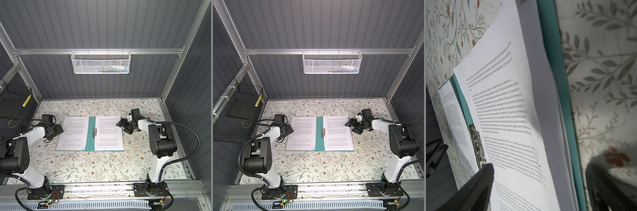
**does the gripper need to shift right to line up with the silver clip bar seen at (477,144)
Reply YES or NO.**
NO.

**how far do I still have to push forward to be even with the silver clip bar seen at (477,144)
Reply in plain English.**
The forward distance from the fingertips along the tool axis to the silver clip bar seen at (477,144) is 12.6 centimeters.

